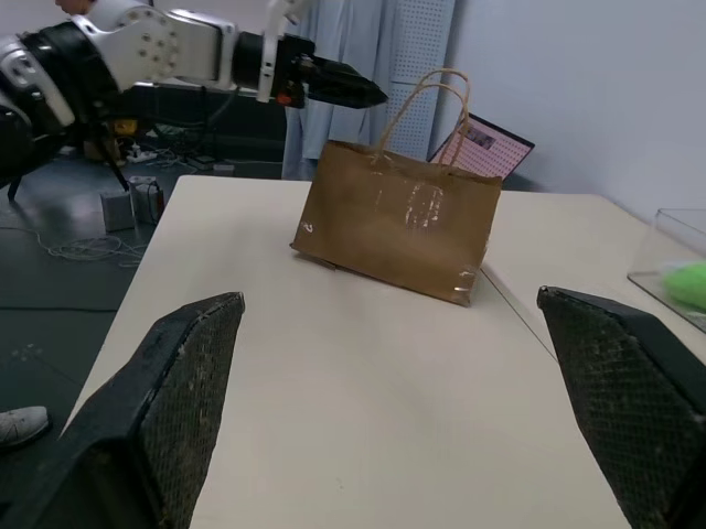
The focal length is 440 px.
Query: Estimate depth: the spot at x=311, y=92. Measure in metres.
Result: Roughly 0.380 m.
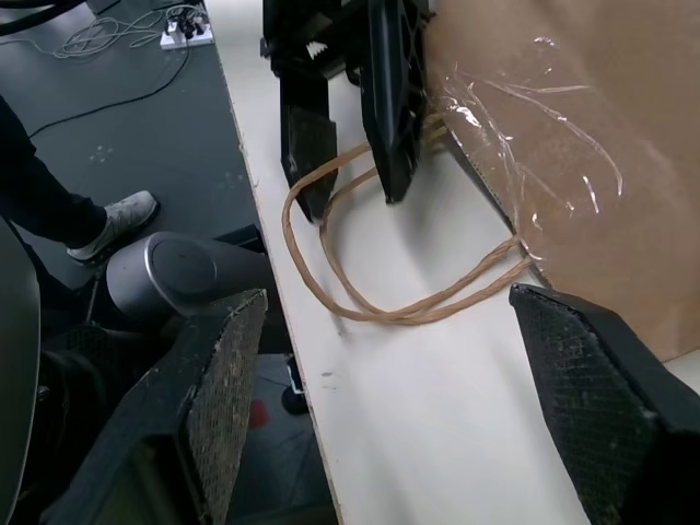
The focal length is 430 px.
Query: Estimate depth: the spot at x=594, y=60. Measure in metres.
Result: Roughly 0.171 m.
